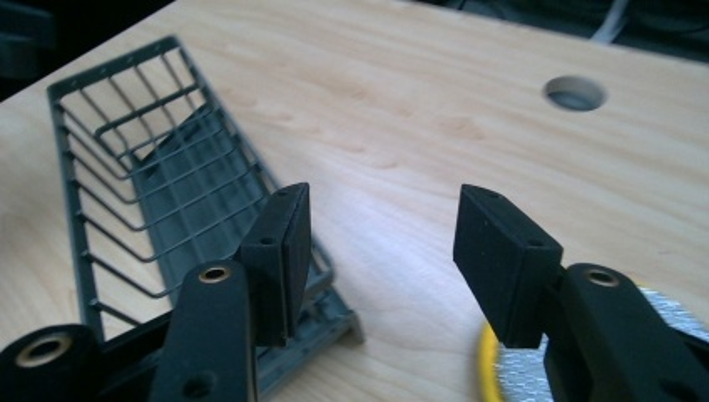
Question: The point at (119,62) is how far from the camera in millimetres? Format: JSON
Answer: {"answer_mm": 249}

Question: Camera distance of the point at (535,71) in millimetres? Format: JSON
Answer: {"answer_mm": 343}

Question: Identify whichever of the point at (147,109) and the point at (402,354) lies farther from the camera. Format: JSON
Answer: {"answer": "point at (147,109)"}

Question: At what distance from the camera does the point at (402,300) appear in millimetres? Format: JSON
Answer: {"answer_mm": 228}

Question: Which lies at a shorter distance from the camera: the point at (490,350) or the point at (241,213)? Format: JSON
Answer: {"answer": "point at (490,350)"}

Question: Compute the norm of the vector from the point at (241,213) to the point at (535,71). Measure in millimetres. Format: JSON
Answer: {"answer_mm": 297}

